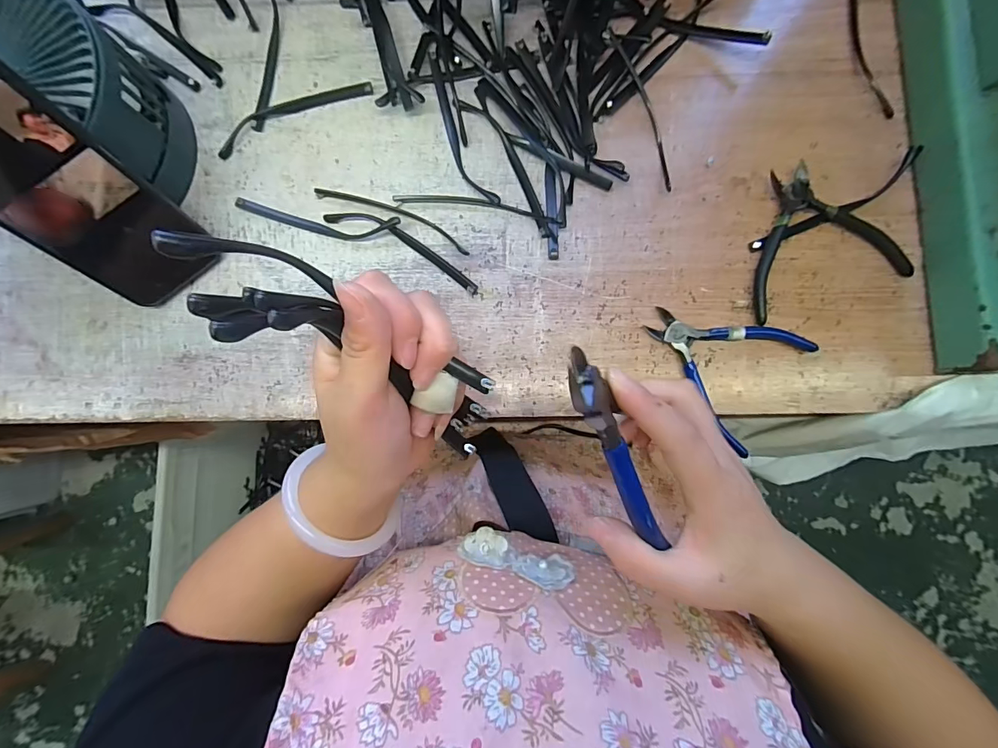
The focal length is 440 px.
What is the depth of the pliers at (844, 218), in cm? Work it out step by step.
Edges: (921, 147), (757, 324)
Actual span parallel to the image plane ≈ 18.8 cm
Apparent span = √((921 - 757)² + (324 - 147)²) = 241 px
Depth = focal length · actual span / apparent span = 440 · 18.8 / 241 = 34.3 cm
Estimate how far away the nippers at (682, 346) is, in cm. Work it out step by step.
Edges: (657, 306), (746, 458)
Actual span parallel to the image plane ≈ 13.6 cm
Apparent span = √((746 - 657)² + (458 - 306)²) = 176 px
Depth = focal length · actual span / apparent span = 440 · 13.6 / 176 = 34.0 cm
